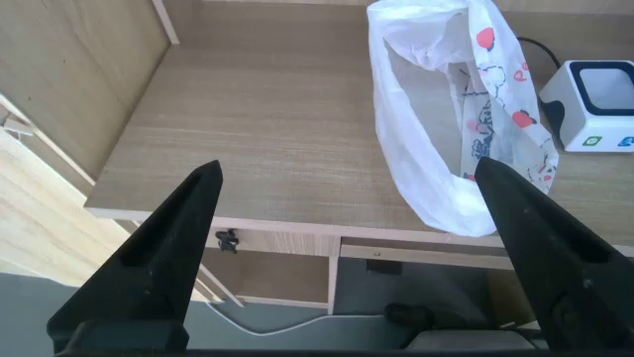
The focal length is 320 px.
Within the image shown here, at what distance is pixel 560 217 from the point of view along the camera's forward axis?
0.091 m

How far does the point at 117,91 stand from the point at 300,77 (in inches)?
10.29

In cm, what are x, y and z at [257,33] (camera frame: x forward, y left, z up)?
(58.3, 10.0, 27.1)

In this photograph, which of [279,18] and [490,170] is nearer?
[490,170]

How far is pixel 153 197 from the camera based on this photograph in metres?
0.402

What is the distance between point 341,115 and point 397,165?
0.465 feet

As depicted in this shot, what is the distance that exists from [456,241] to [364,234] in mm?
109

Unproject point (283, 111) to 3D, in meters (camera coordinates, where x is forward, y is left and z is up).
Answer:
(0.476, 0.043, 0.107)

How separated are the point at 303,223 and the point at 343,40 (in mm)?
357

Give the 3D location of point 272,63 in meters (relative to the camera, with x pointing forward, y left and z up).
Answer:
(0.535, 0.066, 0.198)

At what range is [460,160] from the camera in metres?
0.424

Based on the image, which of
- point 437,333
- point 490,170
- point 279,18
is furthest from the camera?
point 437,333

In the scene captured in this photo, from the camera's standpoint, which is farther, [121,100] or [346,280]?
[346,280]

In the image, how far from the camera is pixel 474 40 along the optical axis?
0.434 meters

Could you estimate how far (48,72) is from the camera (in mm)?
356

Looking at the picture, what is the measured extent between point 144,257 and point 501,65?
0.490 meters

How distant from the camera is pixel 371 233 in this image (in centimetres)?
38.2

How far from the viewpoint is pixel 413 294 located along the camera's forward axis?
1.029m

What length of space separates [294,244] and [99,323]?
411 millimetres

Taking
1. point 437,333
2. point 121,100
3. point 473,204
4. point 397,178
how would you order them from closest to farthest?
point 473,204 → point 397,178 → point 121,100 → point 437,333

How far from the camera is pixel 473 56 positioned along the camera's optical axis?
461mm

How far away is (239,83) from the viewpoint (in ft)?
1.671

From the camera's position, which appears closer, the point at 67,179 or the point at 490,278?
the point at 67,179
